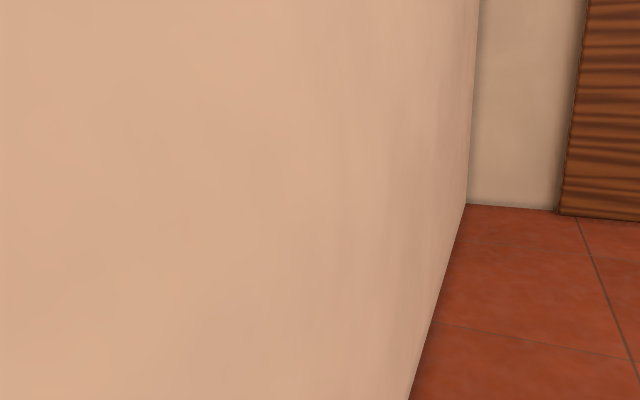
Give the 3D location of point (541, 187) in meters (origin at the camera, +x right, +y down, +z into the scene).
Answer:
(0.835, -0.047, 1.559)

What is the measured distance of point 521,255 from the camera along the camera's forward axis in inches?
48.57

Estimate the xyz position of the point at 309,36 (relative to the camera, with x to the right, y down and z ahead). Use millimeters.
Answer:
(-6, -100, 252)

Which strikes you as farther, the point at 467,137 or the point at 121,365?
the point at 467,137

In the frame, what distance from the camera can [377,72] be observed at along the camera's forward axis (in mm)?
390

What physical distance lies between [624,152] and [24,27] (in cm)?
167.0

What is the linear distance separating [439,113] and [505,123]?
89.1 centimetres

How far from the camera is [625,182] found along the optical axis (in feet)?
4.58

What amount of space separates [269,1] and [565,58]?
1522 millimetres

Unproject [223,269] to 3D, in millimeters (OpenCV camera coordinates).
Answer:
(-45, 32, 191)

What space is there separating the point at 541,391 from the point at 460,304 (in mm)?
287

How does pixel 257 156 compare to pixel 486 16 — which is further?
pixel 486 16

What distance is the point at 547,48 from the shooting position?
1416 mm

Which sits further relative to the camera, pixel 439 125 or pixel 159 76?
pixel 439 125

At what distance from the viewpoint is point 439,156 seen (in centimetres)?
84.1

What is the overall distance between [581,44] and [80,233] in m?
1.62

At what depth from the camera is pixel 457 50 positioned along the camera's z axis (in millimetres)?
970

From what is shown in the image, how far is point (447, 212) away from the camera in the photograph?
3.532 ft

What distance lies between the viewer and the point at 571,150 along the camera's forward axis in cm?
143.0

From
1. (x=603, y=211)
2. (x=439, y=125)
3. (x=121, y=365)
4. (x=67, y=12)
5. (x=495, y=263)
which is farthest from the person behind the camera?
(x=603, y=211)

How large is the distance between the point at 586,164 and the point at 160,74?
1.61 meters

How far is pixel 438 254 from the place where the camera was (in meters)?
0.97

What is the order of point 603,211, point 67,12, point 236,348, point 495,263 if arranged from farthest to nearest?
point 603,211 → point 495,263 → point 236,348 → point 67,12
